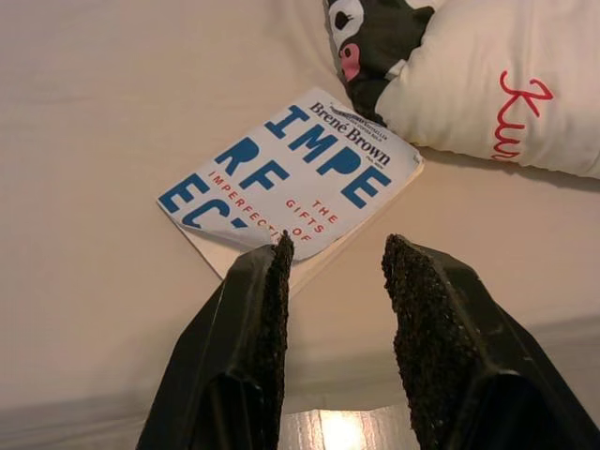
What distance separates pixel (x=19, y=257) from the camera? Give it in meters. Tell me briefly.
Somewhere near 0.318 m.
Report the depth value at pixel (x=564, y=166). Give it in meters. Tell me briefly.
Close to 0.342 m.
Estimate the distance from the camera to pixel (x=198, y=211). Give it in meters. Tell me briefly.
That's 0.336 m.
